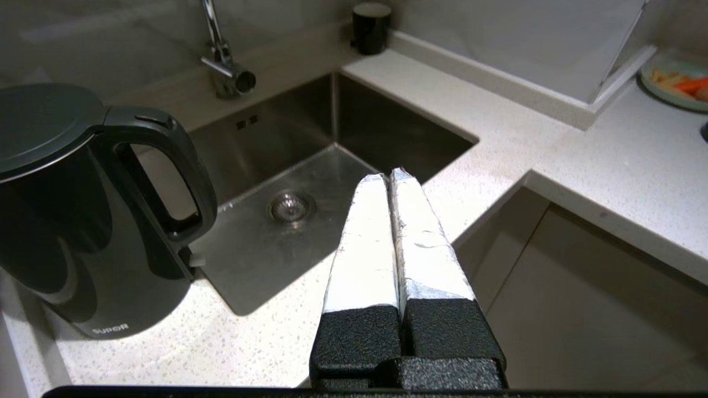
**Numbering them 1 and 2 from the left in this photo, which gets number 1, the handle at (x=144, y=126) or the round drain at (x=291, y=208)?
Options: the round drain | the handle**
the handle

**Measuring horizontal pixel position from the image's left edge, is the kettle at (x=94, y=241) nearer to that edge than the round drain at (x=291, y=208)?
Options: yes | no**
yes

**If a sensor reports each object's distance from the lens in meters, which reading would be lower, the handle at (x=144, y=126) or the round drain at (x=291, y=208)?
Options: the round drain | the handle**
the handle

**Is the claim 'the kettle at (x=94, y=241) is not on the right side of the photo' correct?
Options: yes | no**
yes

